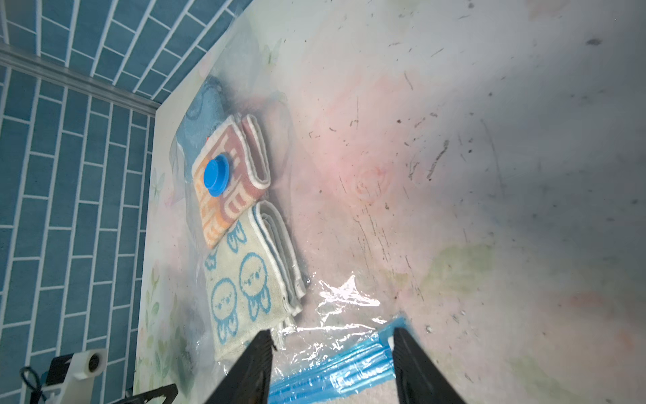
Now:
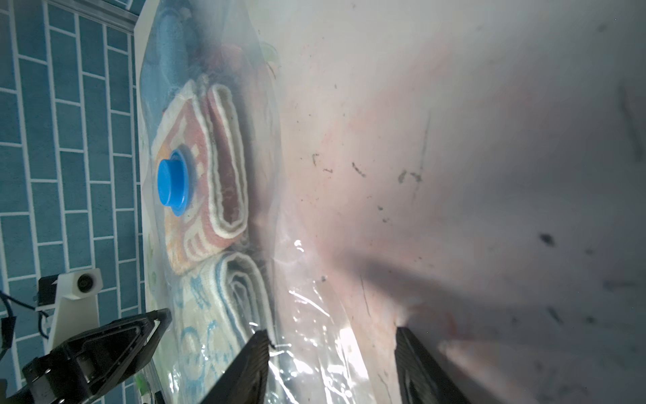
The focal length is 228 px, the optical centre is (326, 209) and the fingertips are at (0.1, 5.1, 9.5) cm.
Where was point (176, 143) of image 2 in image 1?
[217, 153]
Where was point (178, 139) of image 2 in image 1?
[220, 149]
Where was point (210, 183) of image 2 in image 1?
[247, 161]
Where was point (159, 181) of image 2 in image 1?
[206, 174]
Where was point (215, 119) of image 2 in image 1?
[247, 132]
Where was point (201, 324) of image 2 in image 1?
[234, 267]
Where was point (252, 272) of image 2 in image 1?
[274, 215]
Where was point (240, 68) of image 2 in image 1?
[260, 108]
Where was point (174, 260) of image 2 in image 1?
[212, 229]
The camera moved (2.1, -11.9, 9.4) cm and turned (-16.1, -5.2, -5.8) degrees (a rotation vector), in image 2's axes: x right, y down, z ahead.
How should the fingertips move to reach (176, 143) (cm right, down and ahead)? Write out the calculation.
In image 1: (217, 153)
Lens distortion: small
With the camera's turn undone = (217, 153) rotated by (16.1, 5.2, 5.8) degrees = (240, 71)
Parallax in y = 71 - 143 = -72 px
Pixels from centre = 71 - 209 = -138 px
Depth = (focal length × move down - pixels from centre × move ahead) / parallax = (228 × (-11.9) - (-138) × 9.4) / (-72) = (-2713.2 - (-1297.2)) / (-72) = -1416 / (-72) = 19.7 cm
Right of the camera ≈ -13.0 cm
Down from the camera ≈ -5.3 cm
From the fingertips = (right, down, depth) - fingertips = (-13.0, -5.3, 19.7) - (0.1, 5.1, 9.5) = (-13.1, -10.4, 10.2) cm
Is that point where the fingertips would close? no
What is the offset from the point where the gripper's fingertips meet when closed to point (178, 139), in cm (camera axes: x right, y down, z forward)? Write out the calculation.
In image 1: (220, 149)
Lens distortion: small
With the camera's turn undone = (220, 149) rotated by (16.1, 5.2, 5.8) degrees = (243, 66)
Parallax in y = 66 - 139 = -73 px
Pixels from centre = 66 - 209 = -143 px
Depth = (focal length × move down - pixels from centre × move ahead) / parallax = (228 × (-11.9) - (-143) × 9.4) / (-73) = (-2713.2 - (-1344.2)) / (-73) = -1369 / (-73) = 18.8 cm
Right of the camera ≈ -12.2 cm
Down from the camera ≈ -5.4 cm
From the fingertips = (right, down, depth) - fingertips = (-12.2, -5.4, 18.8) - (0.1, 5.1, 9.5) = (-12.3, -10.5, 9.3) cm
Is that point where the fingertips would close? no
